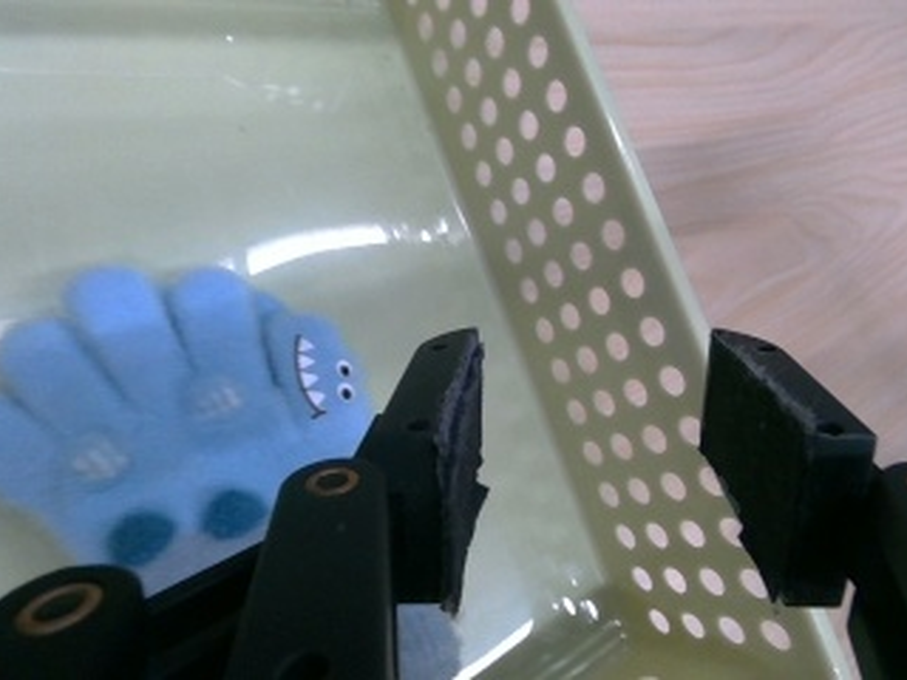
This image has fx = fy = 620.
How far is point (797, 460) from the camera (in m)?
0.073
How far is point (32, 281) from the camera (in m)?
0.164
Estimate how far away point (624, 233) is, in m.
0.175
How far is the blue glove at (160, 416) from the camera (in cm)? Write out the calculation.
Real size ≈ 7.6 cm
Edges: (61, 539), (259, 295)
Size in pixels = √((259 − 61)² + (539 − 295)²) = 314 px
Distance from the camera = focal length × real size ÷ size in pixels = 620 × 7.6 ÷ 314 = 15.0 cm
